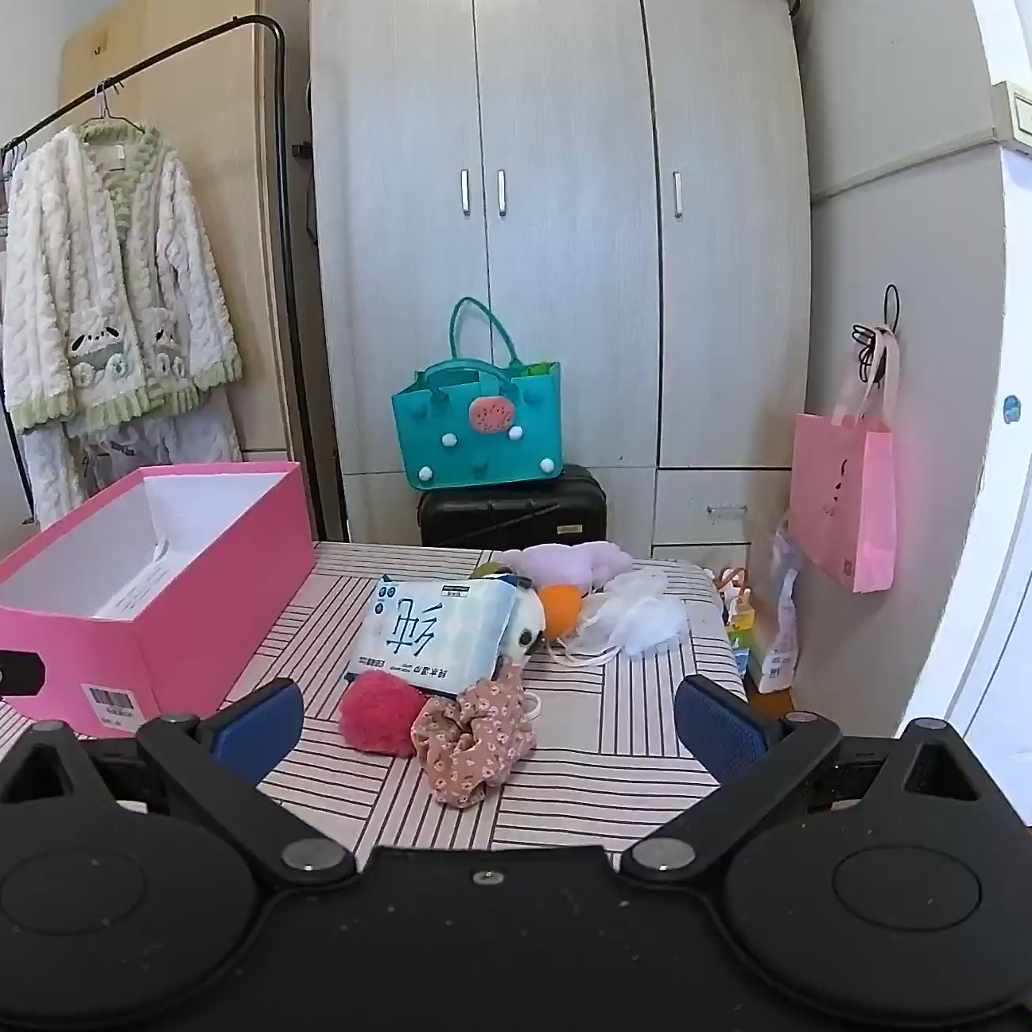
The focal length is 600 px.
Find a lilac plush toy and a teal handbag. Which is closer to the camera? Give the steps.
Lilac plush toy: at (595, 563), depth ≈ 51.5 cm
Teal handbag: at (475, 423), depth ≈ 103.5 cm
Depths: 51.5 < 103.5
Answer: lilac plush toy
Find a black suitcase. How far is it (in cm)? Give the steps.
Pixel: (564, 510)
Opposite edges: (419, 524), (605, 499)
Size in pixels = √((605 - 419)² + (524 - 499)²) = 188 px
Physical size ≈ 34.9 cm
Depth = focal length × physical size / size in pixels = 600 × 34.9 / 188 = 111.4 cm
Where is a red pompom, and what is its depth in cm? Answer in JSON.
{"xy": [382, 707], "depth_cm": 34.7}
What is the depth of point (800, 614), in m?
1.202
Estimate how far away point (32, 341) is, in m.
0.765
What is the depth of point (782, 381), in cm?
114.9
